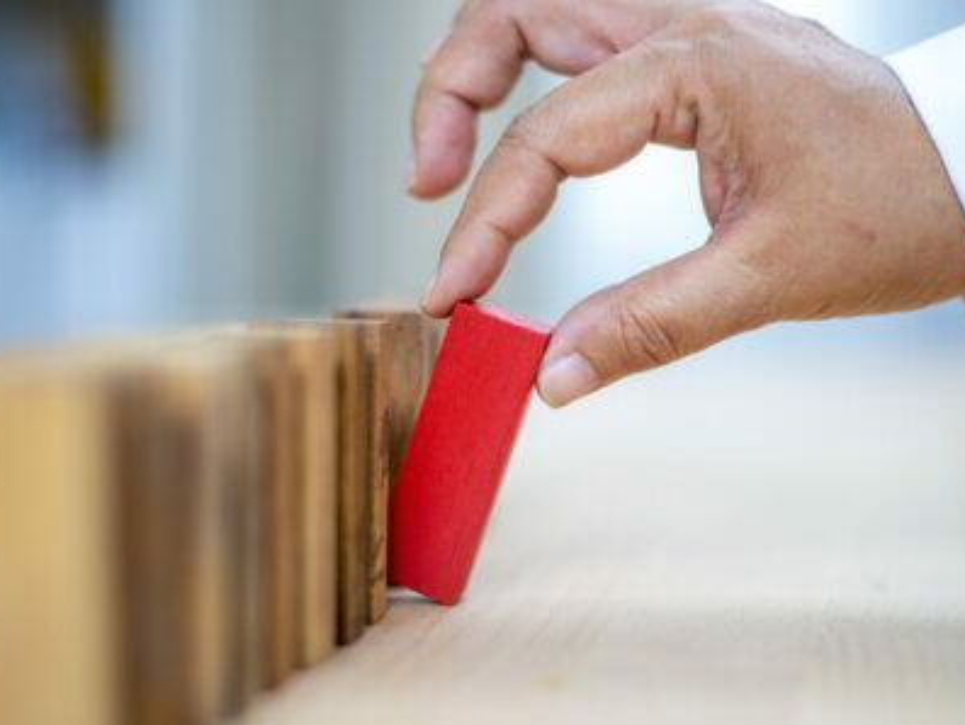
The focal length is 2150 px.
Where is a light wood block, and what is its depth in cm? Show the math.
Position in the image: (399, 414)
Endpoints: (375, 621), (404, 307)
Size in the image = sqrt((404 - 375)**2 + (621 - 307)**2) = 315 px
True size ~ 7.7 cm
Depth = focal length * true size / size in the image = 2150 * 7.7 / 315 = 52.6 cm
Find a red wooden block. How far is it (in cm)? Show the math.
Position in the image: (460, 448)
Endpoints: (419, 592), (501, 312)
Size in the image = sqrt((501 - 419)**2 + (592 - 312)**2) = 292 px
True size ~ 6.8 cm
Depth = focal length * true size / size in the image = 2150 * 6.8 / 292 = 50.1 cm
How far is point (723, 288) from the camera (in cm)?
50.5
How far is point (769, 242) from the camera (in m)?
0.505
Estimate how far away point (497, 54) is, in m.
0.639
